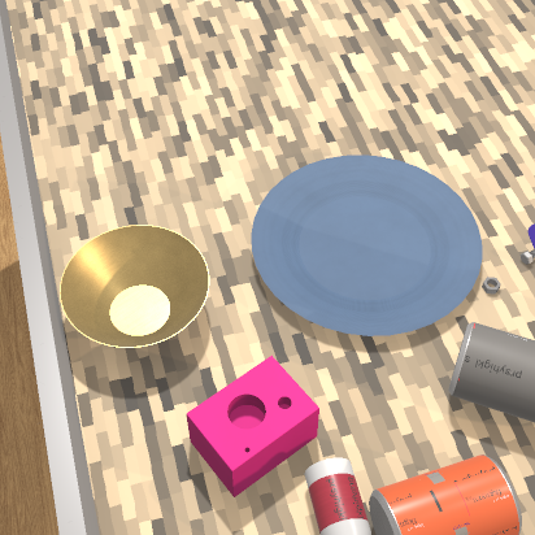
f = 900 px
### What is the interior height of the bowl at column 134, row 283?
~4.9 centimetres.

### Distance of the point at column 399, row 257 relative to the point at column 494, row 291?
~10.6 centimetres.

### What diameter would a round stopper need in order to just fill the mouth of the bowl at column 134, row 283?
~15.2 centimetres.

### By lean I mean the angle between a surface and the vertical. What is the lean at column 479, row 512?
~62 deg.

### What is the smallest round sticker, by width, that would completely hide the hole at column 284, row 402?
~1.3 centimetres.

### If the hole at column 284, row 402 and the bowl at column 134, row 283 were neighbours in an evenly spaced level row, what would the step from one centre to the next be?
~20.5 centimetres.

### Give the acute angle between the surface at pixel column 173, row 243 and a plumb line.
~37 deg.

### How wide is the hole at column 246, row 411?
~3.5 centimetres.

